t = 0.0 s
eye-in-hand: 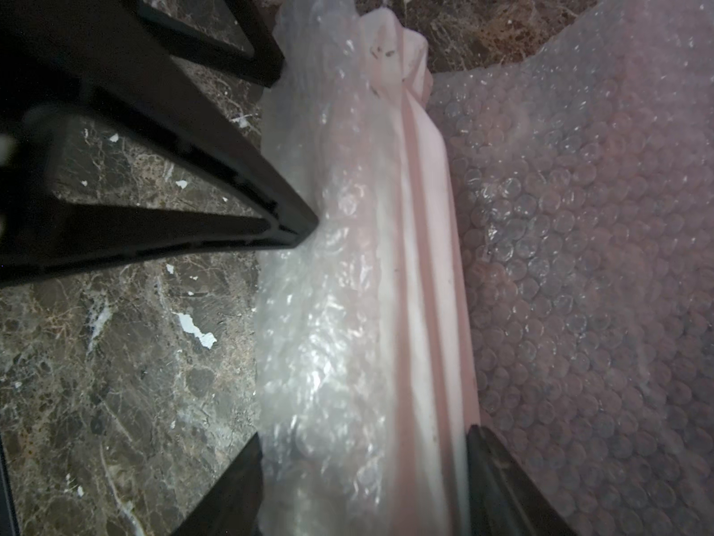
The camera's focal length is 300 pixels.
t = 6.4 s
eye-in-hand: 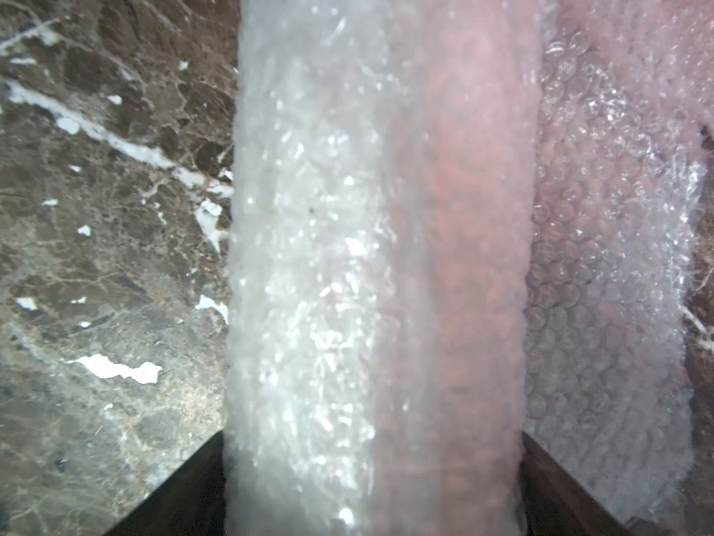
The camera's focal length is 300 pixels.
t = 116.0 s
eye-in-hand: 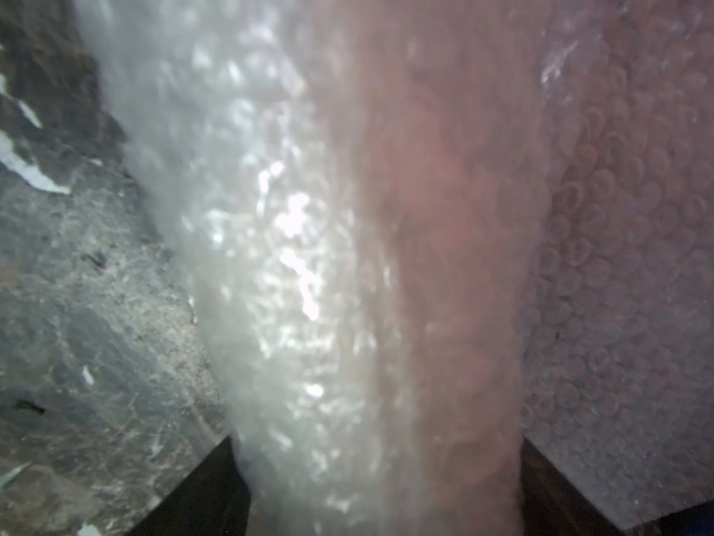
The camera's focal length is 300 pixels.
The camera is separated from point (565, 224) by 4.3in.
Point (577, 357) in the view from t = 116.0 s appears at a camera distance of 4.6in.
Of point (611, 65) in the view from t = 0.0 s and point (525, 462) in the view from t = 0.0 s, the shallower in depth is point (525, 462) in the view from t = 0.0 s.
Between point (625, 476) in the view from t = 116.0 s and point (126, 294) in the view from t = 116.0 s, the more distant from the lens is point (625, 476) in the view from t = 116.0 s.
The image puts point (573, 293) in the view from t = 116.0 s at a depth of 4.5in.
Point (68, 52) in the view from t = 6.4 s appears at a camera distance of 5.3in.
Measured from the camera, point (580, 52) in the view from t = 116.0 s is 3.8in away.
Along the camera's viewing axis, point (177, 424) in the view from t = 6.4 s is 5.0in out.
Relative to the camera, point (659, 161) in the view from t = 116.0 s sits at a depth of 4.3in.
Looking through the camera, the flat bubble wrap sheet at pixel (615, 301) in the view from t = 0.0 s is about 5.8in away.
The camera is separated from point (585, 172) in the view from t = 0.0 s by 6.2in.
